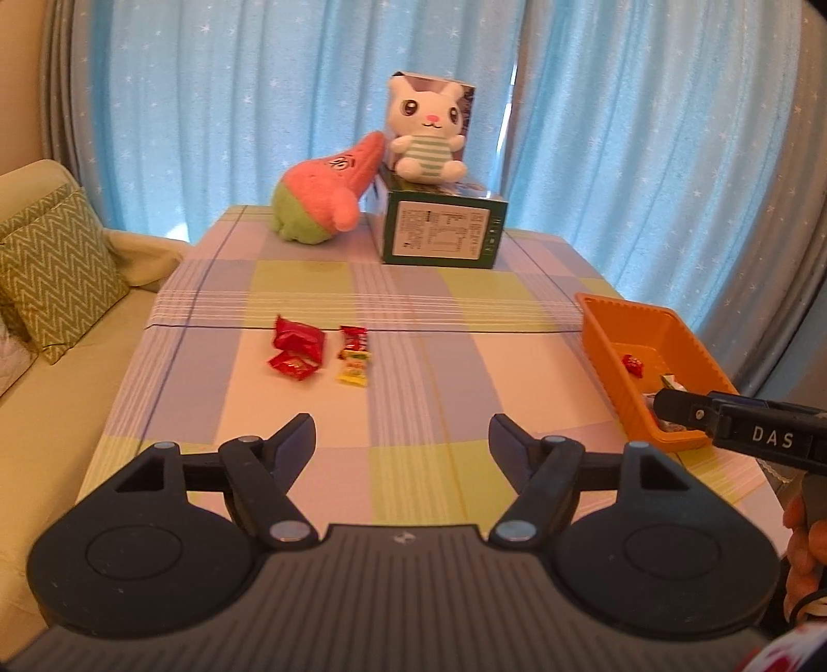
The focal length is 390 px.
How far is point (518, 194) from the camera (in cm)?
92.6
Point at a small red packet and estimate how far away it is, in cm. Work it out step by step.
Position in the image: (294, 337)
Endpoints: (274, 329), (323, 348)
Span in pixels = sqrt((323 - 274)**2 + (348 - 329)**2) = 53 px
Real span ~ 5.8 cm
Depth = focal length * real span / span in pixels = 390 * 5.8 / 53 = 42.7 cm
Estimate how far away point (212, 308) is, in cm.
47.1
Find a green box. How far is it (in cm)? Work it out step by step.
Position in the image: (420, 225)
Endpoints: (428, 265), (439, 185)
Span in pixels = sqrt((439 - 428)**2 + (265 - 185)**2) = 81 px
Real span ~ 13.6 cm
Depth = focal length * real span / span in pixels = 390 * 13.6 / 81 = 65.5 cm
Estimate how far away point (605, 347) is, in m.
0.429
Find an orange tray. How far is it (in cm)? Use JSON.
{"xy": [618, 327], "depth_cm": 53.7}
